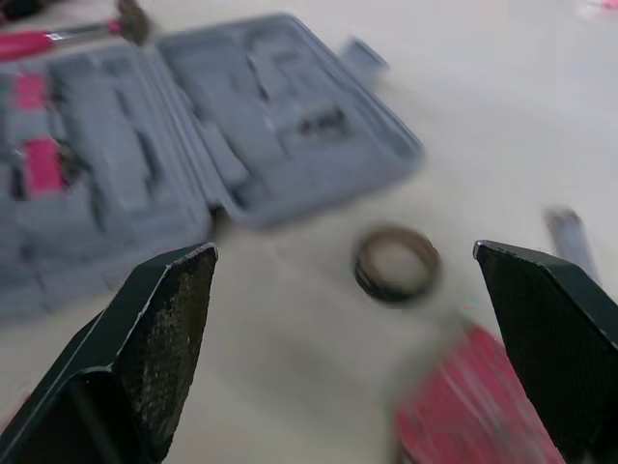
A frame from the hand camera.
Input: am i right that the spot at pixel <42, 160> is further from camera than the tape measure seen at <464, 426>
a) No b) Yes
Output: b) Yes
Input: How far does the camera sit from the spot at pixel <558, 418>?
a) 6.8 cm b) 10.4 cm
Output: a) 6.8 cm
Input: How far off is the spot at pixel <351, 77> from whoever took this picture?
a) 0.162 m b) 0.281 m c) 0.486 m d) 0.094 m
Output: b) 0.281 m
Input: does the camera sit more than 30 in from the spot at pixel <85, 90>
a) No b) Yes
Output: a) No
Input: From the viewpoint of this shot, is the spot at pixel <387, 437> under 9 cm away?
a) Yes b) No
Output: b) No
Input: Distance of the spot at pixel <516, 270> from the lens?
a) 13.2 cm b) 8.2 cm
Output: b) 8.2 cm
